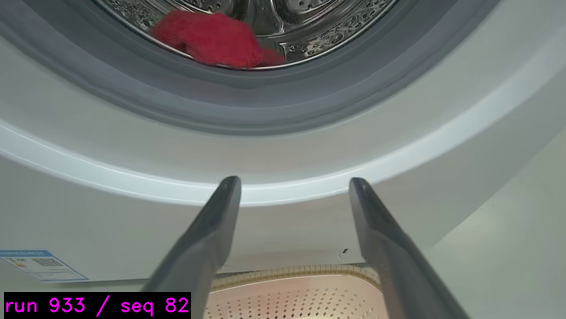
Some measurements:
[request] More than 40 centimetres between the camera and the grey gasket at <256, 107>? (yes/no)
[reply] No.
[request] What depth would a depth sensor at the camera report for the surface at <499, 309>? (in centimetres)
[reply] Its depth is about 41.6 centimetres.
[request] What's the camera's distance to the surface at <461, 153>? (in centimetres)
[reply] I'd say 22.9 centimetres.
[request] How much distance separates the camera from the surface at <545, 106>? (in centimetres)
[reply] Maybe 19.3 centimetres.
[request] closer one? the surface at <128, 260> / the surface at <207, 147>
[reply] The surface at <207, 147>, I think.
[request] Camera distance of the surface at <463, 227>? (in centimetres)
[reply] The camera is 50.8 centimetres from the surface at <463, 227>.
